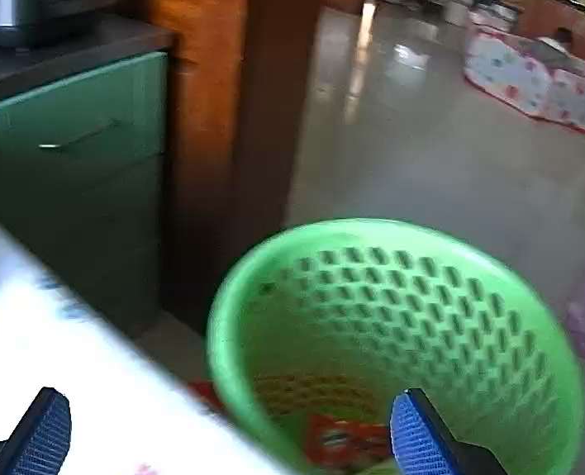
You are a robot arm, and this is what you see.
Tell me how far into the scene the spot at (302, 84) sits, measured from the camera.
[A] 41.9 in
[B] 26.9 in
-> A
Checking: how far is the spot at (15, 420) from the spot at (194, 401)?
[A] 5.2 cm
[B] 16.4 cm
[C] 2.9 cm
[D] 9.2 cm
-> D
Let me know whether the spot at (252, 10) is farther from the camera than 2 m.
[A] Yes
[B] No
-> B
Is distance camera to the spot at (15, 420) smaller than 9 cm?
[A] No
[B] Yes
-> A
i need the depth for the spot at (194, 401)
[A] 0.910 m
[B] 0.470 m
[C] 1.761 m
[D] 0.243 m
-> D
